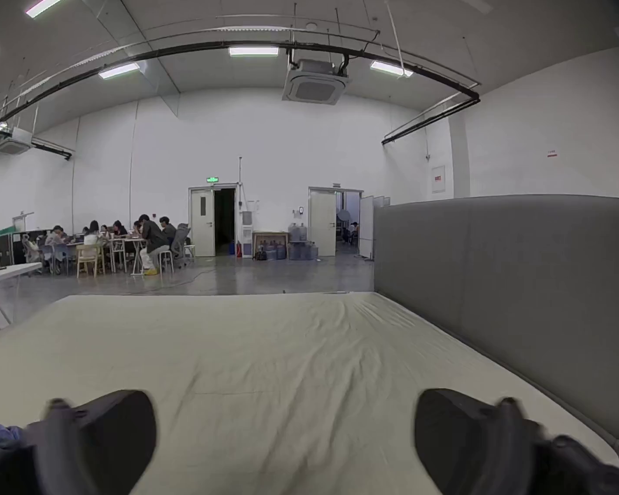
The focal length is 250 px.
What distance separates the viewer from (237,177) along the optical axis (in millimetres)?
7008

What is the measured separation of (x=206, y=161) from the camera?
6753mm

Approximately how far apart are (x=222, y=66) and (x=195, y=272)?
555.7 centimetres

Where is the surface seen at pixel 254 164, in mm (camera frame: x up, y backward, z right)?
(2503, -7076, -1584)

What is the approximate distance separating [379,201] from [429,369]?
21.919ft

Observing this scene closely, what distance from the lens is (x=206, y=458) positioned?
0.28 metres

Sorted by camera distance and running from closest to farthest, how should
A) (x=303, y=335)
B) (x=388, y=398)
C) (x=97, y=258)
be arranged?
1. (x=388, y=398)
2. (x=303, y=335)
3. (x=97, y=258)

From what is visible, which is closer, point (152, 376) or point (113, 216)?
point (152, 376)

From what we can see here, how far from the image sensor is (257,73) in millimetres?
5999

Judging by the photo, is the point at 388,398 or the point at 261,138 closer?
the point at 388,398

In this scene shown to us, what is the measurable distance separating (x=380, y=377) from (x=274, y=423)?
1.002 ft

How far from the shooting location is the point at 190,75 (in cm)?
552.4

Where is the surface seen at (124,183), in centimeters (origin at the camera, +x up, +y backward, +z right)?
(220.9, -617.1, -566.0)

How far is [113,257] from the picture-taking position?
4377 mm

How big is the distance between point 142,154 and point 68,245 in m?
3.64

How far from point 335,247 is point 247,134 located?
4602 mm

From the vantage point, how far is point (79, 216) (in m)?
5.79

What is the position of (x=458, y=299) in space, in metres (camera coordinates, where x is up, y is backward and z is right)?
(-0.169, -0.785, 0.540)

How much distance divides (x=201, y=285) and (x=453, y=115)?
8856 mm

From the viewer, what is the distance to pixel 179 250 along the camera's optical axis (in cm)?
506.9

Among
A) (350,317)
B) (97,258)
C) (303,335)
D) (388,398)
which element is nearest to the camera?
(388,398)

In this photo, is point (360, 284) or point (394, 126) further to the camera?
point (394, 126)

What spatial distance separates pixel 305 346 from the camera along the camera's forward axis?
0.73 m
